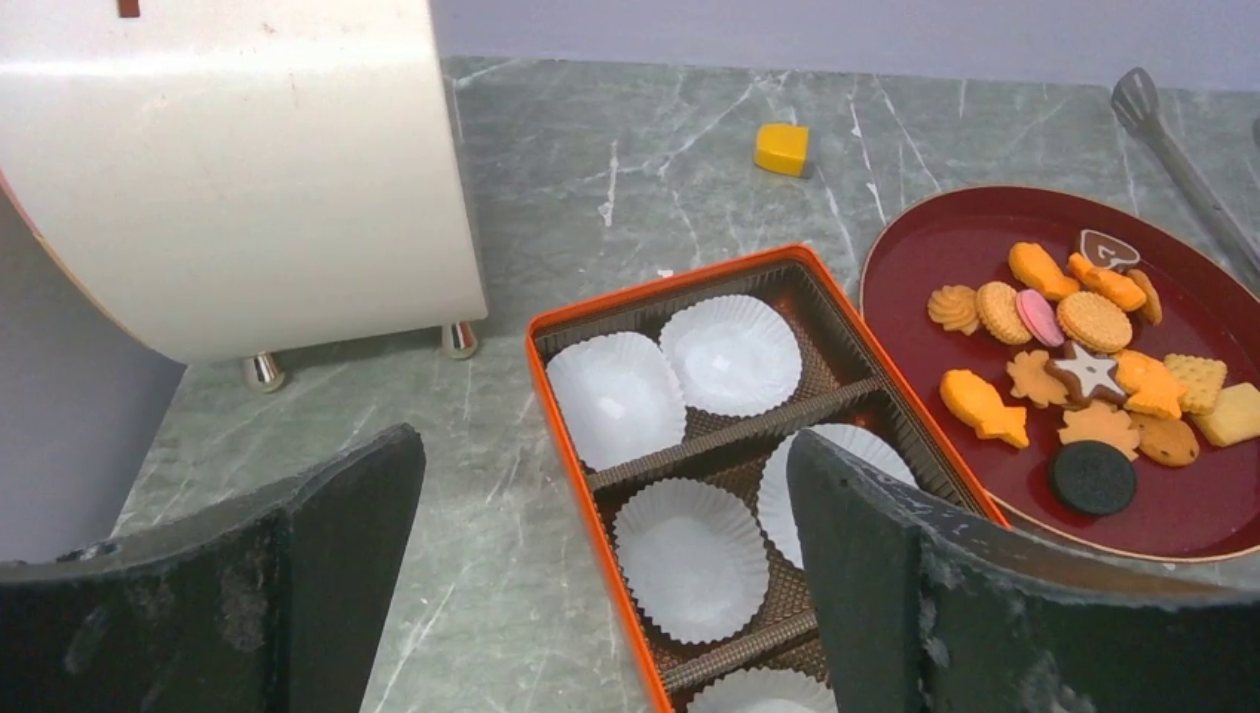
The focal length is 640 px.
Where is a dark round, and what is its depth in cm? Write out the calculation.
Location: (1091, 468)
Opposite edges: (1049, 478), (1135, 478)
Size in the image = 1135 − 1049 = 86 px
Real size ≈ 5.0 cm
Distance from the camera = focal length × real size / size in the image = 640 × 5.0 / 86 = 37.2 cm
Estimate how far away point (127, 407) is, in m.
0.396
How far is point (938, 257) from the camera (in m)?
0.498
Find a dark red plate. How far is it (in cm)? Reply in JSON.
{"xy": [1192, 516], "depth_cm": 39.1}
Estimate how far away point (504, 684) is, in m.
0.331
